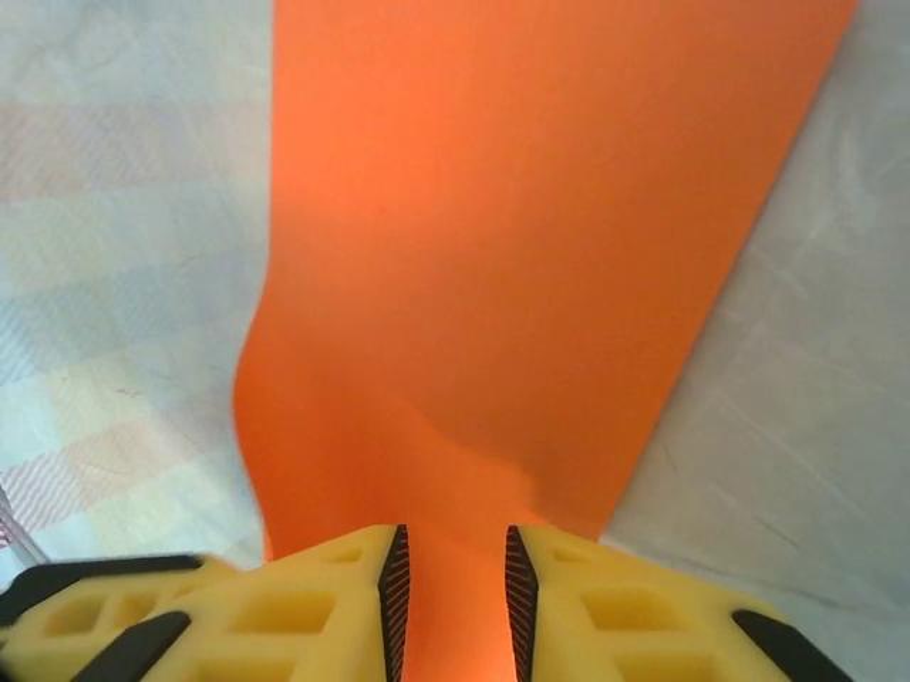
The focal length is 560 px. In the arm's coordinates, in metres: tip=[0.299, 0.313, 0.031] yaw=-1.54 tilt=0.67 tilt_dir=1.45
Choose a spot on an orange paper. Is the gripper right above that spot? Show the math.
Orange paper: at (519, 188)
Where the gripper would land: (519, 496)
Gap right in the image ≈ -0.001 m
Gap up in the image ≈ 0.058 m
Image right, in the arm's axes = (cos(yaw), sin(yaw)) = (cos(-1.54), sin(-1.54)) = (0.031, -1.000)
Image up, in the arm's axes = (-sin(yaw), cos(yaw)) = (1.000, 0.031)
Move = gap right * image right + gap up * image up = -0.001 * (0.031, -1.000) + 0.058 * (1.000, 0.031) = (0.058, 0.003) m
Target = tip + move = (0.299, 0.313) + (0.058, 0.003) = (0.357, 0.316) m
Length of the move = sqrt(0.058^2 + 0.003^2) = 0.058 m
Lined up (within 0.02 m)? 0.058 >= 0.02, so no
